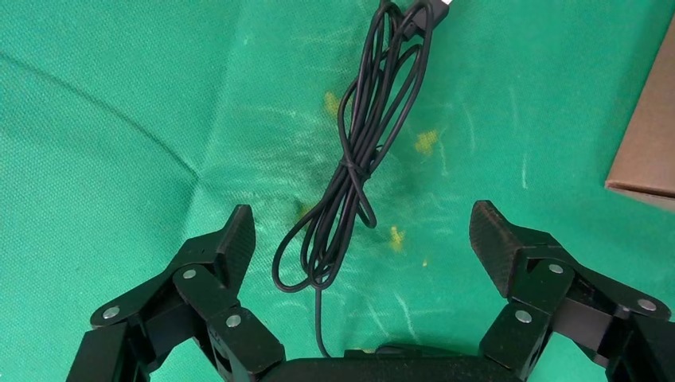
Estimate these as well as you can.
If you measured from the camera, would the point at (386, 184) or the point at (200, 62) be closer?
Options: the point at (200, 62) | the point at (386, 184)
the point at (200, 62)
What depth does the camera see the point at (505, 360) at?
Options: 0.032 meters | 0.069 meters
0.069 meters
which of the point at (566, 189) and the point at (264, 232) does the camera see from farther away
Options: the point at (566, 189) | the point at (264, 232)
the point at (566, 189)
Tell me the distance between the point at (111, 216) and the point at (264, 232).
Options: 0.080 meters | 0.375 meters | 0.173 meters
0.080 meters
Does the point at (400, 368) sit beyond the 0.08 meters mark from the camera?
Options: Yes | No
No
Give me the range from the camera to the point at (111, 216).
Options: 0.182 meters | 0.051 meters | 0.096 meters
0.182 meters
